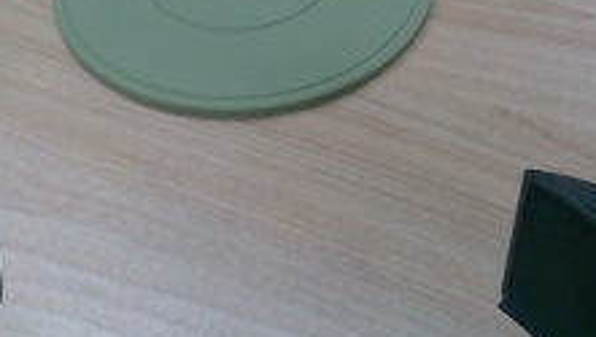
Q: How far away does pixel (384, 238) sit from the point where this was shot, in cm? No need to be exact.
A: 19cm, roughly.
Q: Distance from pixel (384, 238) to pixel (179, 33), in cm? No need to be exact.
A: Estimated: 11cm.
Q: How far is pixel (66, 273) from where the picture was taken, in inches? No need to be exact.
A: I'd estimate 7in.
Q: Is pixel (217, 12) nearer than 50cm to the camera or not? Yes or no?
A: yes
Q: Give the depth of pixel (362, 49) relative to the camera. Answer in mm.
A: About 223mm.
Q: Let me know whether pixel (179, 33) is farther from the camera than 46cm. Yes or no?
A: no
